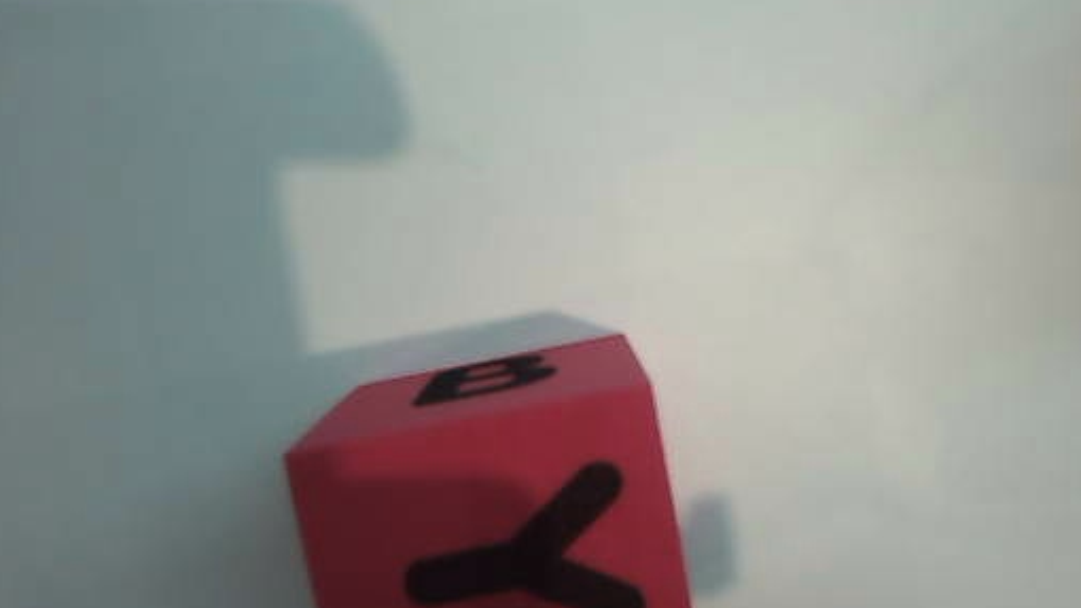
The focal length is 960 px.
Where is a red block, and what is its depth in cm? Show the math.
Position in the image: (486, 513)
Edge pixels: (316, 602), (674, 524)
Apparent size = √((674 - 316)² + (602 - 524)²) = 366 px
Physical size ≈ 5.0 cm
Depth = focal length · physical size / apparent size = 960 · 5.0 / 366 = 13.1 cm
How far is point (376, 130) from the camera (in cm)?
17.5
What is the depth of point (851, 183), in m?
0.185
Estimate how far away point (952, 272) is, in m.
0.188
